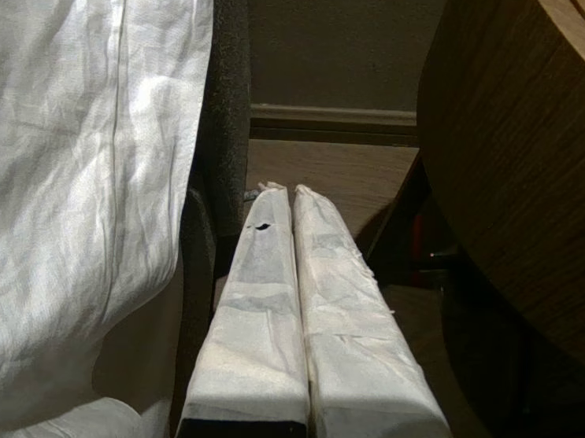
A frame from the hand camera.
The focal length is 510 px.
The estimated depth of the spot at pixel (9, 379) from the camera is 5.6 in.
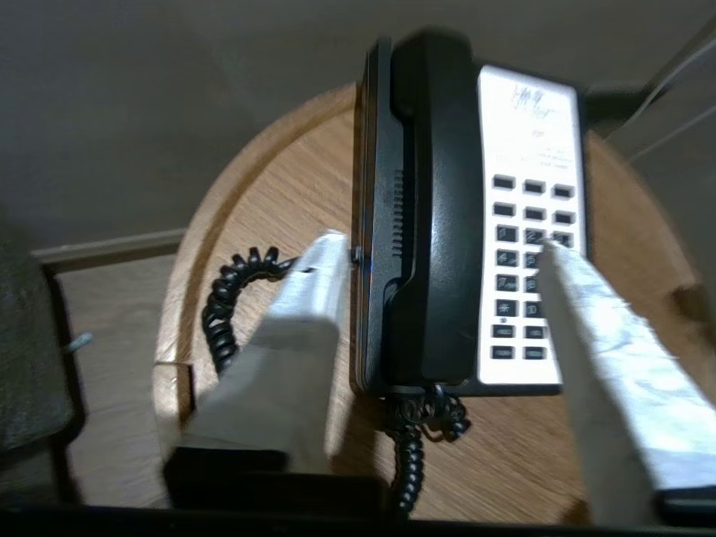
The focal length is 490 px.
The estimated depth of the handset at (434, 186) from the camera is 9.9 in.
